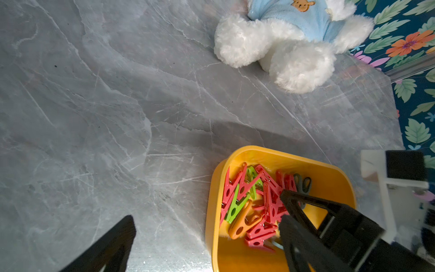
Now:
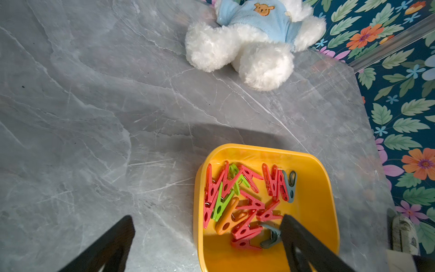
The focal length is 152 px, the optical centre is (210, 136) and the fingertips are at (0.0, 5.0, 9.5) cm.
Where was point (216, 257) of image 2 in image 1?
[225, 260]
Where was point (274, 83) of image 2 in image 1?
[309, 86]
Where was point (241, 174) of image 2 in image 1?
[258, 178]
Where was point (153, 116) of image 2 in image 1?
[175, 108]
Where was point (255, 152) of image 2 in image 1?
[277, 157]
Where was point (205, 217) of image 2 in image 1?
[220, 217]
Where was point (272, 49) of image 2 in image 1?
[312, 48]
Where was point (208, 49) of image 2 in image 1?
[240, 43]
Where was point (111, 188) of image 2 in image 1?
[129, 175]
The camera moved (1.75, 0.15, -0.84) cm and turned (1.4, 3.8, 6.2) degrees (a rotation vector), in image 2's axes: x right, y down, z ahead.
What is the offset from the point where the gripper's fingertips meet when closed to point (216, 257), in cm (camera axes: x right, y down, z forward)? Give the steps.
In image 1: (225, 260)
Lens distortion: small
With the camera's turn undone = (225, 260) rotated by (-1.4, -3.8, -6.2) degrees = (229, 264)
Parallax in x = 229 - 216 = 13 px
Pixels from centre = 229 - 210 = 19 px
Depth = (focal length * move right - pixels from centre * move ahead) / parallax = (152 * 1.75 - 19 * (-0.84)) / 13 = (266 - (-15.96)) / 13 = 281.96 / 13 = 21.7 cm
Right of the camera ≈ 0.8 cm
Down from the camera ≈ 16.1 cm
Offset = (right, down, depth) - fingertips = (0.8, 16.1, 21.7) - (0.0, 5.0, 9.5) = (0.8, 11.1, 12.2) cm
Between the fingers? no
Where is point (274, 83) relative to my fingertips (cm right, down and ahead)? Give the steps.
In image 1: (309, 86)
Lens distortion: small
With the camera's turn undone = (309, 86) rotated by (-1.4, -3.8, -6.2) degrees = (289, 83)
Parallax in x = 289 - 274 = 15 px
Pixels from centre = 289 - 210 = 79 px
Depth = (focal length * move right - pixels from centre * move ahead) / parallax = (152 * 1.75 - 79 * (-0.84)) / 15 = (266 - (-66.36)) / 15 = 332.36 / 15 = 22.2 cm
Right of the camera ≈ 9.4 cm
Down from the camera ≈ -7.3 cm
Offset = (right, down, depth) - fingertips = (9.4, -7.3, 22.2) - (0.0, 5.0, 9.5) = (9.4, -12.3, 12.7) cm
Between the fingers? no
